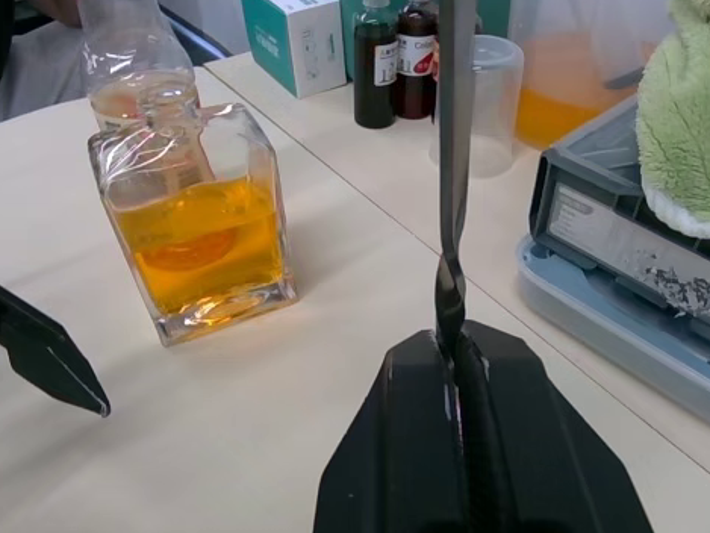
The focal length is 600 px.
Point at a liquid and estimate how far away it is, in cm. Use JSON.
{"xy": [203, 246], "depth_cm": 32.5}
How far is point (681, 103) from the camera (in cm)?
26.5
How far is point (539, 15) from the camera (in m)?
0.440
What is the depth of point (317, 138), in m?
0.529
